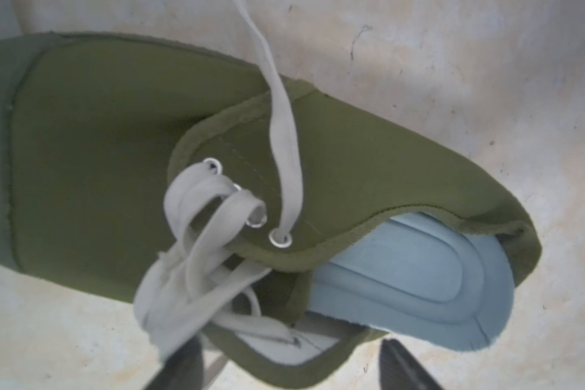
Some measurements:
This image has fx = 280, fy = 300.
wrist image vertical delta from the tool axis to the olive-green canvas shoe at <93, 166> (m): 0.049 up
the olive-green canvas shoe at <93, 166> horizontal side vs hand: left
remaining stroke from the fingertips to the olive-green canvas shoe at <93, 166> (m): 0.035
